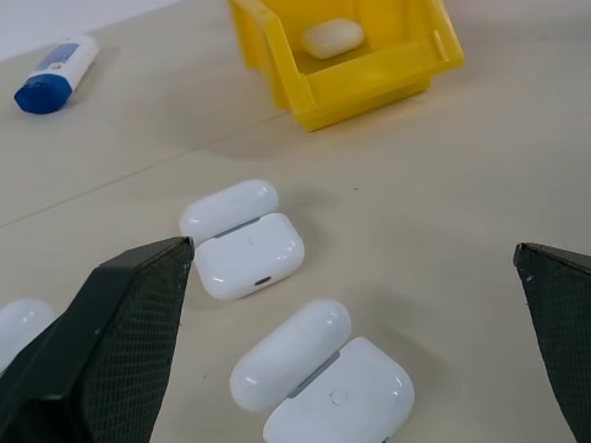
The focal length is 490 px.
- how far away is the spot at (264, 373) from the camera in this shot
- 0.183 m
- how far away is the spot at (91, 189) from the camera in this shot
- 0.340 m
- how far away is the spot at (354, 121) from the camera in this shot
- 0.319 m
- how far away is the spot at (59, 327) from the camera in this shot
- 0.065 m
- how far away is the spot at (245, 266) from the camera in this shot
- 0.227 m
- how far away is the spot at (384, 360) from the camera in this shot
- 0.172 m
